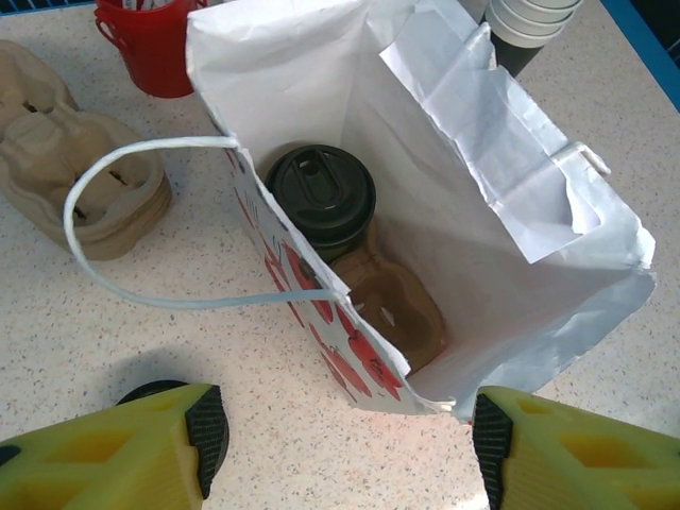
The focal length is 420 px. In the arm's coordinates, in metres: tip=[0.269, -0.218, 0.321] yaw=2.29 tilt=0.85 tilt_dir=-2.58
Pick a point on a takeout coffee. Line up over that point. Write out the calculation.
Takeout coffee: pixel (321, 191)
Going straight down, the gripper lands at: (287, 408)
Error right in the picture: about 0.012 m
Error up in the picture: about 0.155 m
Picture right, in the arm's axes = (cos(yaw), sin(yaw)) = (cos(2.29), sin(2.29)) = (-0.659, 0.752)
Picture up, in the arm's axes = (-sin(yaw), cos(yaw)) = (-0.752, -0.659)
Move = error right * picture right + error up * picture up = 0.012 * (-0.659, 0.752) + 0.155 * (-0.752, -0.659) = (-0.124, -0.093) m
Target = tip + move = (0.269, -0.218) + (-0.124, -0.093) = (0.145, -0.311) m
Length of the move = sqrt((-0.124)^2 + (-0.093)^2) = 0.155 m
Already lined up (within 0.02 m)? 0.155 >= 0.02, so no
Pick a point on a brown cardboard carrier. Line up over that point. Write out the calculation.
Brown cardboard carrier: pixel (398, 312)
Going straight down, the gripper lands at: (287, 408)
Error right in the picture: about 0.105 m
Error up in the picture: about 0.091 m
Picture right, in the arm's axes = (cos(yaw), sin(yaw)) = (cos(2.29), sin(2.29)) = (-0.659, 0.752)
Picture up, in the arm's axes = (-sin(yaw), cos(yaw)) = (-0.752, -0.659)
Move = error right * picture right + error up * picture up = 0.105 * (-0.659, 0.752) + 0.091 * (-0.752, -0.659) = (-0.138, 0.019) m
Target = tip + move = (0.269, -0.218) + (-0.138, 0.019) = (0.131, -0.199) m
Length of the move = sqrt((-0.138)^2 + 0.019^2) = 0.139 m
Already lined up (within 0.02 m)? 0.139 >= 0.02, so no
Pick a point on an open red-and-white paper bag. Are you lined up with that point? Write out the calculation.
Open red-and-white paper bag: pixel (320, 74)
Going straight down, the gripper lands at: (287, 408)
Error right in the picture: about 0.002 m
Error up in the picture: about 0.211 m
Picture right, in the arm's axes = (cos(yaw), sin(yaw)) = (cos(2.29), sin(2.29)) = (-0.659, 0.752)
Picture up, in the arm's axes = (-sin(yaw), cos(yaw)) = (-0.752, -0.659)
Move = error right * picture right + error up * picture up = 0.002 * (-0.659, 0.752) + 0.211 * (-0.752, -0.659) = (-0.160, -0.138) m
Target = tip + move = (0.269, -0.218) + (-0.160, -0.138) = (0.109, -0.356) m
Length of the move = sqrt((-0.160)^2 + (-0.138)^2) = 0.211 m
Lined up (within 0.02 m)? 0.211 >= 0.02, so no
